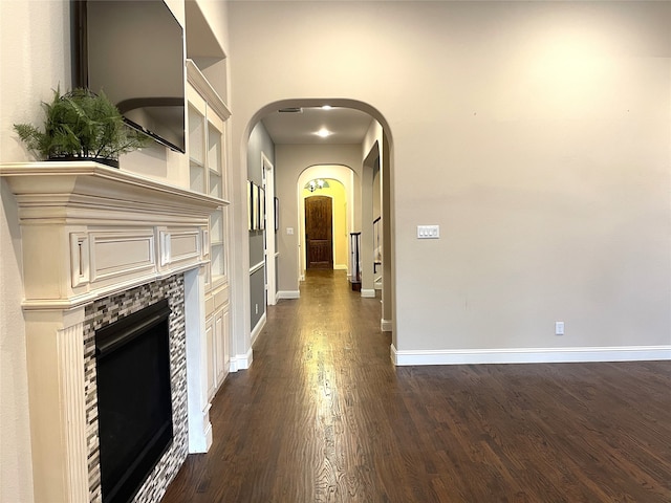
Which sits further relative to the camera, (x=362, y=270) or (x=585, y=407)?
(x=362, y=270)

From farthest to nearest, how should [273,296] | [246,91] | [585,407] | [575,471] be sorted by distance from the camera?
1. [273,296]
2. [246,91]
3. [585,407]
4. [575,471]

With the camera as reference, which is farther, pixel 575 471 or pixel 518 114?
pixel 518 114

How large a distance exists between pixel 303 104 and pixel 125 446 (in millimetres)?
3072

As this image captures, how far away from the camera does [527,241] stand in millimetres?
3922

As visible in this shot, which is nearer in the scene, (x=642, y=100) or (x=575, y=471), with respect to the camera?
(x=575, y=471)

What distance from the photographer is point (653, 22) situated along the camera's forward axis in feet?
12.8

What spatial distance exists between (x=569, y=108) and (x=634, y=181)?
877 mm

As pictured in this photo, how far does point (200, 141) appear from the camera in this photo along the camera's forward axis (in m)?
3.12

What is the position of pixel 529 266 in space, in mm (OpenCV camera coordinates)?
(1717, 134, 3932)

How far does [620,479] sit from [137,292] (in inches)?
93.1

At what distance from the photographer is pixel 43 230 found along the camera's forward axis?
3.78 ft

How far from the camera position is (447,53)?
12.6 feet

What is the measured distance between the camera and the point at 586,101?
389 centimetres

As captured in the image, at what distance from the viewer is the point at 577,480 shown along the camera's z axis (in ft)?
6.98

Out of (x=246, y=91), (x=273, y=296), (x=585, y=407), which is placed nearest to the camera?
(x=585, y=407)

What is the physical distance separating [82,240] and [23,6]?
63 centimetres

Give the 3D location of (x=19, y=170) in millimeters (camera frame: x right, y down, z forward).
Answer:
(-762, -196, 1073)

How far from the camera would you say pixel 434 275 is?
3.89 m

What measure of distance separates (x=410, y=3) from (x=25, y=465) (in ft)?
13.2

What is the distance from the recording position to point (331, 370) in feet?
12.6

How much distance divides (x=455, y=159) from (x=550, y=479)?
2562mm

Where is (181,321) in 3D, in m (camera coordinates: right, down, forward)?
(-0.80, 0.36, 2.31)
